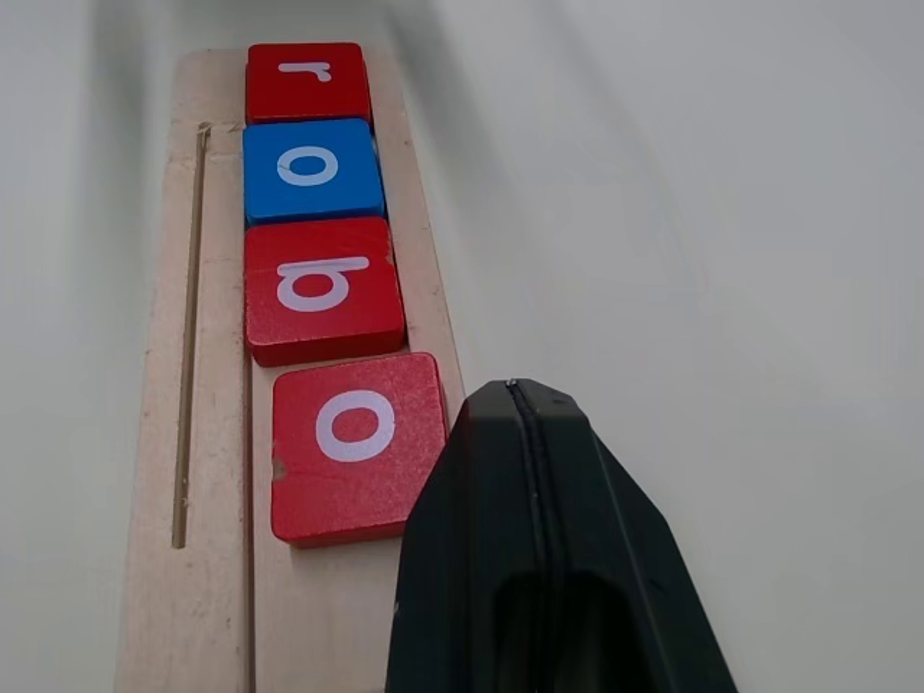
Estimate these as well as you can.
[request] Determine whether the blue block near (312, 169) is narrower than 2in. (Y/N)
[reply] Y.
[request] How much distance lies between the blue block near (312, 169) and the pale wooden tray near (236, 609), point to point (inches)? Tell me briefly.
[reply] Somewhere around 3.8in.
